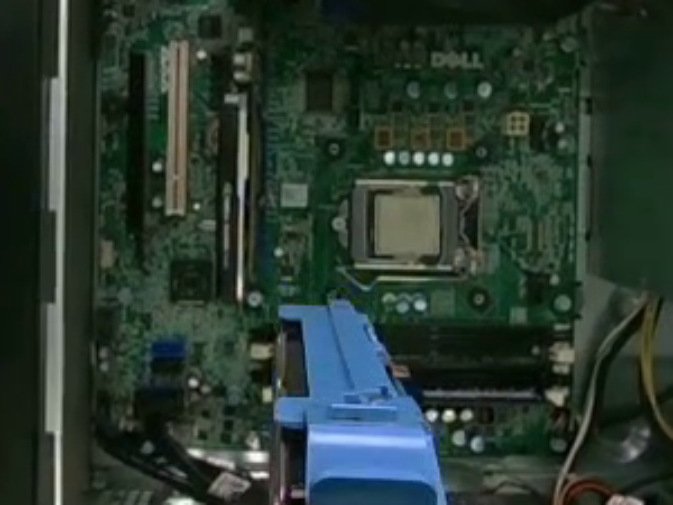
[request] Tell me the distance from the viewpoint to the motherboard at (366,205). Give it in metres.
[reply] 0.454 metres.
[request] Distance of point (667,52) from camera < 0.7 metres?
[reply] Yes.
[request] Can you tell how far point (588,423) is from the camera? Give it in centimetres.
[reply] 46.9 centimetres.
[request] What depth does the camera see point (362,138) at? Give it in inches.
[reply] 17.9 inches.
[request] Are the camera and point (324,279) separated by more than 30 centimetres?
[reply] Yes.
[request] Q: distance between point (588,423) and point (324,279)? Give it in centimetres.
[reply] 15.5 centimetres.
